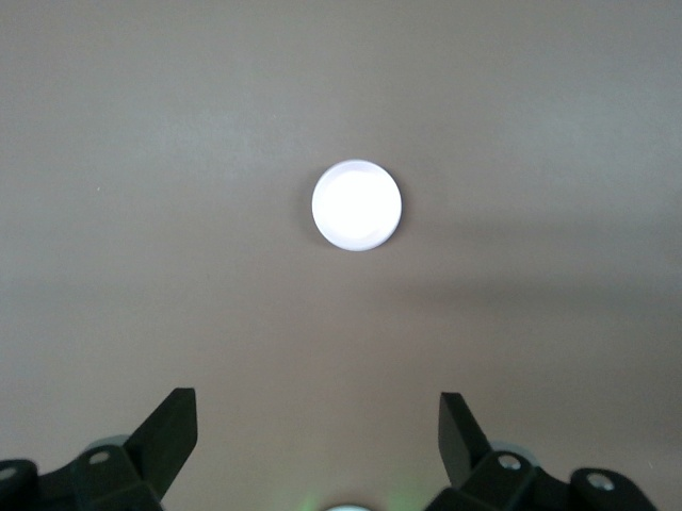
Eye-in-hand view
Prompt: Does point x=412, y=493 or point x=623, y=229 sit farther from the camera? Tell me briefly.
Response: point x=412, y=493

Prompt: Estimate how far from the lens point x=647, y=298 is. Tell me briefly.
Response: 60.5 centimeters from the camera.

Prompt: Tell me the distance between the camera and point x=32, y=17. Tell me briefly.
Response: 56.6 centimeters.

Prompt: Point x=552, y=282 is how far from the camera? Tell me briefly.
Response: Approximately 60.7 centimeters.

Prompt: Can you tell how far point x=29, y=266 is from the camera? Tell me briefly.
Response: 63.7 centimeters from the camera.

